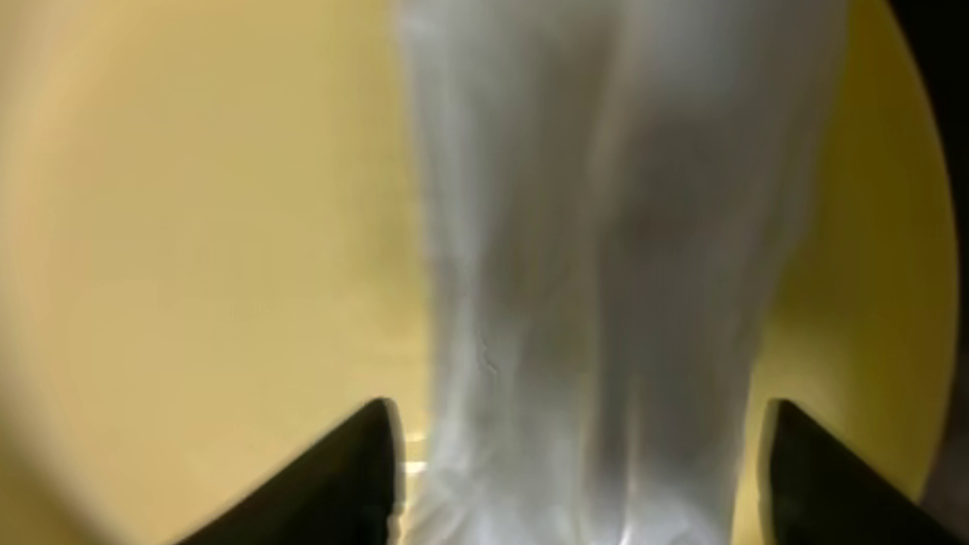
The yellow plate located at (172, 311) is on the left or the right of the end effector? Left.
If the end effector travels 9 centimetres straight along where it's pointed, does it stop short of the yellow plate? No.
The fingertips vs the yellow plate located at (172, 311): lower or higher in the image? Lower.
